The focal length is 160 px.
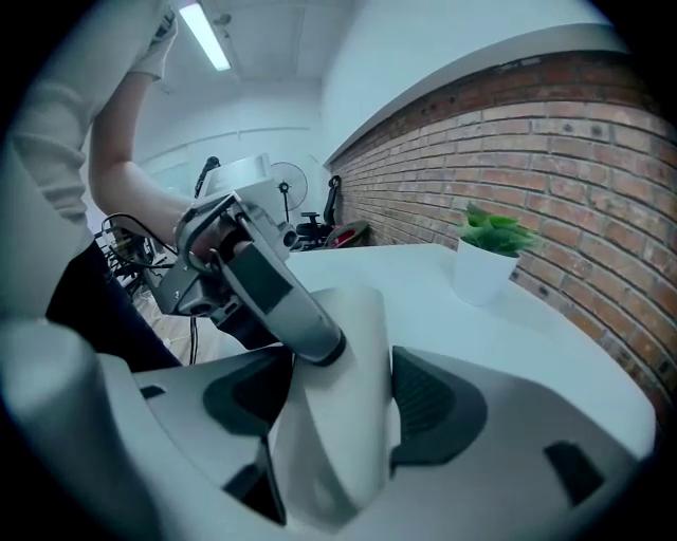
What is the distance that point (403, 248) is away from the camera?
0.49 m

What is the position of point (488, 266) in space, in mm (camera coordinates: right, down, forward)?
(216, -5, 186)

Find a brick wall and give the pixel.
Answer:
(550, 138)

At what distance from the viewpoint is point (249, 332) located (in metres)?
0.12

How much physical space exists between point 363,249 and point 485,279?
0.32m

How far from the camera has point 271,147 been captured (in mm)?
2301

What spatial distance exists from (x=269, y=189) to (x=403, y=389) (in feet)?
0.53

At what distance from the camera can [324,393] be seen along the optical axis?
0.215ft

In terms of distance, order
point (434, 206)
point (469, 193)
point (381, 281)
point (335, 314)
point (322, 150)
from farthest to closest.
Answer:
point (322, 150) → point (434, 206) → point (469, 193) → point (381, 281) → point (335, 314)

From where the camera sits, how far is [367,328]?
93mm

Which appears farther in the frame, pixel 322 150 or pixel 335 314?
pixel 322 150

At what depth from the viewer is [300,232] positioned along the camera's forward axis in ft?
7.69

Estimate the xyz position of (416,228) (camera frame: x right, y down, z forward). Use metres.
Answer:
(0.418, -0.234, 0.831)

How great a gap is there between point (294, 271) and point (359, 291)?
0.26 meters

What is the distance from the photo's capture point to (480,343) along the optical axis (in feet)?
0.52

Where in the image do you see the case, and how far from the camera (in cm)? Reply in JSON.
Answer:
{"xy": [339, 403], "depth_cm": 6.1}

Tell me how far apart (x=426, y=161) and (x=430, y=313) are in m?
0.81

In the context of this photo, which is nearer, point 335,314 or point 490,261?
point 335,314

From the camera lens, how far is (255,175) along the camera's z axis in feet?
0.35
